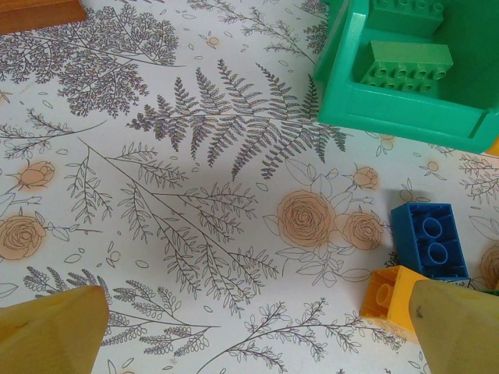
If the orange brick @ (386, 292) slid sideways at a constant speed, which way, right or left, would get it out of the photo later? -> left
Sharing only one half of the picture, right or left, which half would mostly show the blue brick @ (430, 242)? -> right
